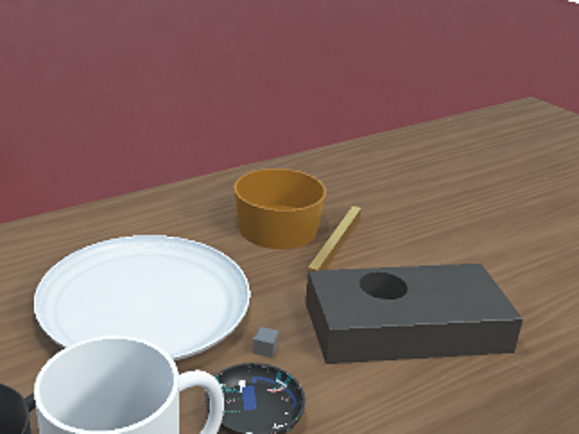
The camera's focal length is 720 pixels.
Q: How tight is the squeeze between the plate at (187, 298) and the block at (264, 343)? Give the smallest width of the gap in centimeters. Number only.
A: 1.8
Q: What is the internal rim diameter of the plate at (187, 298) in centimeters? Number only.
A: 20.1
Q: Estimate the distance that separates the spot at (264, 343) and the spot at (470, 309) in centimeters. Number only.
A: 18.9
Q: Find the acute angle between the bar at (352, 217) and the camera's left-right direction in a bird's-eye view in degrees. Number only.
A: 68
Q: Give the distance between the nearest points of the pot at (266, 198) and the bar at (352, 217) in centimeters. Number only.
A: 2.1
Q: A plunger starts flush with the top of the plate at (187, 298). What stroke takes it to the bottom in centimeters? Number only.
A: 1.6
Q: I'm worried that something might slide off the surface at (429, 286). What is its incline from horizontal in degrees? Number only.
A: 0
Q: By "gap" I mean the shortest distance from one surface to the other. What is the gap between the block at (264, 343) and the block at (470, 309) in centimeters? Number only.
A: 3.8
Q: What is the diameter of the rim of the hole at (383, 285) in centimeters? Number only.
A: 4.5
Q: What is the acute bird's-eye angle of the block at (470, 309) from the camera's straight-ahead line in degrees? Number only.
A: 77
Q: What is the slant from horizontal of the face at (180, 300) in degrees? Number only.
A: 0
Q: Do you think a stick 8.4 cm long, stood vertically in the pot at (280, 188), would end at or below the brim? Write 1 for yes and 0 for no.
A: 0
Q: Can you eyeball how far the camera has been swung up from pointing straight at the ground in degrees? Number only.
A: 61
